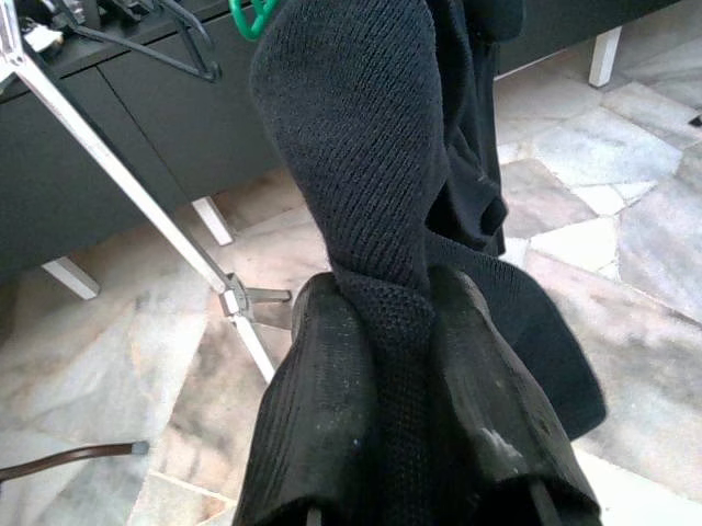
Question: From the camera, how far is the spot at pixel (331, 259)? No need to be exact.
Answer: 80 mm

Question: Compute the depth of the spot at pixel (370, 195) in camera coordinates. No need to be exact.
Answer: 75 mm

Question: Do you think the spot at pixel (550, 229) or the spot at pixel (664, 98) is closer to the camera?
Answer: the spot at pixel (550, 229)

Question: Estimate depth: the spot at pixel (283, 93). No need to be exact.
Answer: 83 mm

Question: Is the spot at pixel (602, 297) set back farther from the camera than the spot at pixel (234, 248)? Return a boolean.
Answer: false

